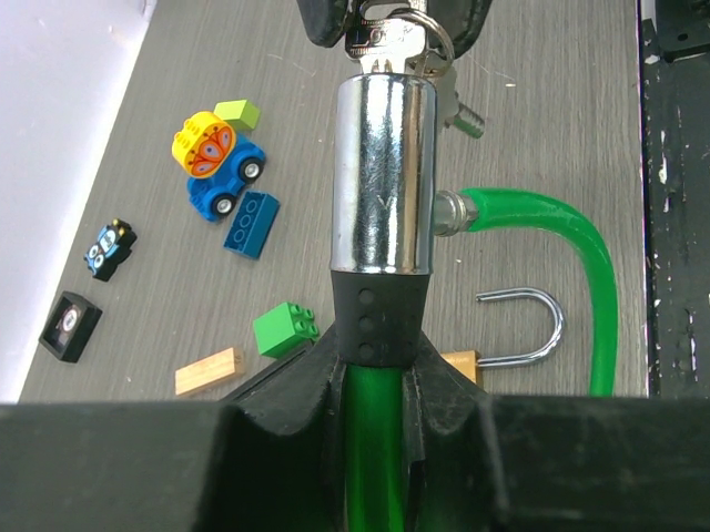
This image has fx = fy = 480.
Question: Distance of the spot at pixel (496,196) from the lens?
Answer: Close to 0.125 m.

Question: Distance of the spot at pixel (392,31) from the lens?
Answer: Close to 0.100 m.

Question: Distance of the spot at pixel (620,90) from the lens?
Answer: Close to 0.342 m.

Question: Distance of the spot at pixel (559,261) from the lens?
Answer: Close to 0.325 m.

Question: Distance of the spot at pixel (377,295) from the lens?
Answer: Close to 0.093 m.

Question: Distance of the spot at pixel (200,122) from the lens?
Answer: Close to 0.481 m.

